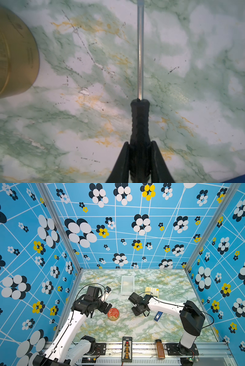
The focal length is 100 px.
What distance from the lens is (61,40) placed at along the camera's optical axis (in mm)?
128

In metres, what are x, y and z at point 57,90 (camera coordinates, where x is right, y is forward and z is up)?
(-0.079, 0.142, 0.002)

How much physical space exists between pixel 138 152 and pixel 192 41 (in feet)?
0.395

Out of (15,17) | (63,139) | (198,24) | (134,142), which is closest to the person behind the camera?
(134,142)

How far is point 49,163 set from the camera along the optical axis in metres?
0.170

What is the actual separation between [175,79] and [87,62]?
0.354 feet

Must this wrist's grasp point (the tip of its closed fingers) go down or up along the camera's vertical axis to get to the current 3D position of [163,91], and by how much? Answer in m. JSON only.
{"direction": "up", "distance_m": 0.048}

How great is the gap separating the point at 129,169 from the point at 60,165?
13.7 cm

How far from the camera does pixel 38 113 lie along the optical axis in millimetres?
154

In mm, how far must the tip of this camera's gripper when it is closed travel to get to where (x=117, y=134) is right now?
54

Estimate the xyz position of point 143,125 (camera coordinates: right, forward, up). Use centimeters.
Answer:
(1.7, 7.7, -2.4)

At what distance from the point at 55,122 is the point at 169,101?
15.3 centimetres

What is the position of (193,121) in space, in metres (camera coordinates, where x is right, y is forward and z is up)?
(0.094, 0.125, -0.037)

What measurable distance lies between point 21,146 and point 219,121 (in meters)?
0.273

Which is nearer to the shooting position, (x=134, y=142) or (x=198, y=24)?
(x=134, y=142)

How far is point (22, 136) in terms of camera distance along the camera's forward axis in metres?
0.165

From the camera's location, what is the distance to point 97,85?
5.25 inches

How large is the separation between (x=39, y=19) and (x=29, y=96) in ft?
0.290

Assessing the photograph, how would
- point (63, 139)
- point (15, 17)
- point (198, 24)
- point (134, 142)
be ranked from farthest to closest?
1. point (63, 139)
2. point (15, 17)
3. point (198, 24)
4. point (134, 142)

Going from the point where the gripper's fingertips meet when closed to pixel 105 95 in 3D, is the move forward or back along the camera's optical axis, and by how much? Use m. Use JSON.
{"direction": "forward", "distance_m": 0.040}

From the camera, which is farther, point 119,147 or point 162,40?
point 119,147

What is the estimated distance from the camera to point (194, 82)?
0.375 feet

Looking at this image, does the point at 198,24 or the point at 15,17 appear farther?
the point at 15,17

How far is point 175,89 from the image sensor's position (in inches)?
4.71

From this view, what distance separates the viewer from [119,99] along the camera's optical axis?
5.25 inches

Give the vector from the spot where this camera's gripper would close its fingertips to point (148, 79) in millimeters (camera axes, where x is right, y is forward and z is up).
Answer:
(19, 28, 62)

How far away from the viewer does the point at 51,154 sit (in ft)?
0.543
